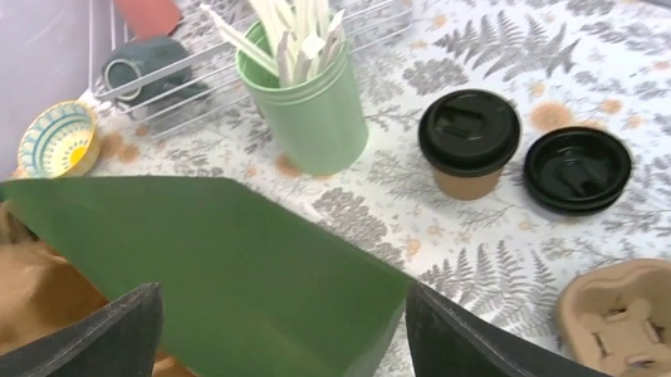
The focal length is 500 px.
If the image is split into two equal columns numbered 0 and 1 from the left, which holds the brown pulp cup carrier located at [622, 313], column 0 or column 1? column 1
If the camera were level and pointing due south, would the black lid located at [578, 169] be toward the west or east? west
Moving the black lid located at [578, 169] away from the photo's centre by pushing: which side is the pusher on, right or left? left
